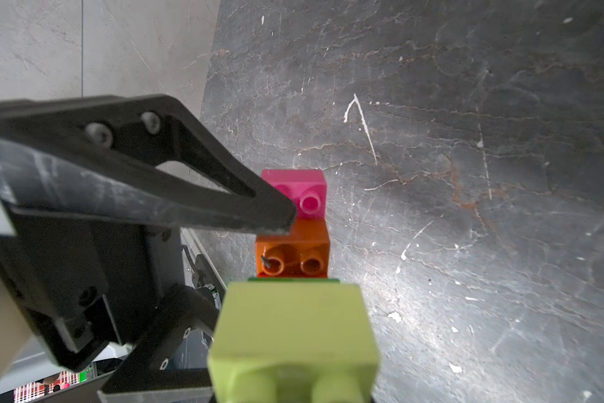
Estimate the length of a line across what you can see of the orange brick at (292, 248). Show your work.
Physical size ≈ 3.0 cm
Endpoints: (255, 248), (329, 248)
Apparent size = 329 - 255 = 74 px
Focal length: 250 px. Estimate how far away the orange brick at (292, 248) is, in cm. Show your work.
Depth = focal length · physical size / apparent size = 250 · 3.0 / 74 = 10.1 cm
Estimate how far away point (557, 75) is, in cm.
14.3
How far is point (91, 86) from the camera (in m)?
0.44
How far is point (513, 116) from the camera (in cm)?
15.7
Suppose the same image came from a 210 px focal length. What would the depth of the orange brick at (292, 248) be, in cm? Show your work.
Depth = focal length · physical size / apparent size = 210 · 3.0 / 74 = 8.5 cm
